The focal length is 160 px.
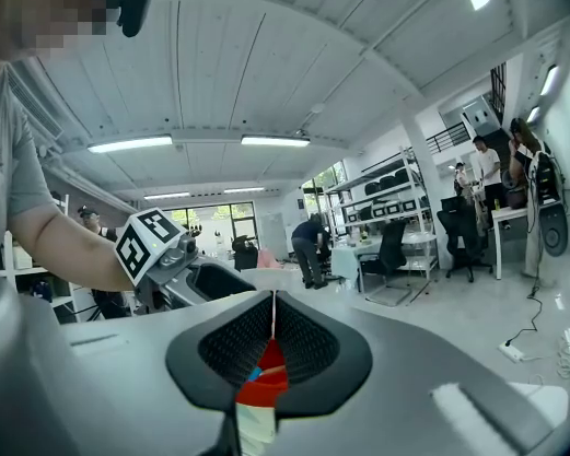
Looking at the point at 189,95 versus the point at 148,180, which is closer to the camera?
the point at 189,95

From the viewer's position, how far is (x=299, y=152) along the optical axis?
12.059 feet

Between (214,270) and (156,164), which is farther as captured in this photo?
(156,164)

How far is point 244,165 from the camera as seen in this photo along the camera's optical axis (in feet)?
12.528

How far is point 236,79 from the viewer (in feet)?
4.680

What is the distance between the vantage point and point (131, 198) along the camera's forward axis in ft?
12.849

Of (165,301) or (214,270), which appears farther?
(214,270)

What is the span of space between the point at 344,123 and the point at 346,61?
55.56 inches

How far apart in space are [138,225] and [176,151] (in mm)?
3334

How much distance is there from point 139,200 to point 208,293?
20.403 feet

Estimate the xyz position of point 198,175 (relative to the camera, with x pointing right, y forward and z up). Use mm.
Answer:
(-2231, 3789, 1325)

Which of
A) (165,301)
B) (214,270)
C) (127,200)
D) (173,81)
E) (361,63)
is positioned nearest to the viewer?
(165,301)

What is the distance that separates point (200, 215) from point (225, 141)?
314.2 cm

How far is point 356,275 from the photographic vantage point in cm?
230.0

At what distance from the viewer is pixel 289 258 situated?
18.412ft

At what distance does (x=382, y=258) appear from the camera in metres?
1.782

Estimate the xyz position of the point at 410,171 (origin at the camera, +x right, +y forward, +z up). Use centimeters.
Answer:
(187.3, 203.6, 78.8)

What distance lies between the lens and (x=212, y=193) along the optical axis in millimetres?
4769

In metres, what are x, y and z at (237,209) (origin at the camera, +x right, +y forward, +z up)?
(-1.481, 5.036, 0.574)

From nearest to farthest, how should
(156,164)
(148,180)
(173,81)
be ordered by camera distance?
(173,81) → (156,164) → (148,180)

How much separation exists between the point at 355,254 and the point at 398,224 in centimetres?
75.8

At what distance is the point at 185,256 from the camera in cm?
21.3

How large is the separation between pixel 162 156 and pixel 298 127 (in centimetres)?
271.5
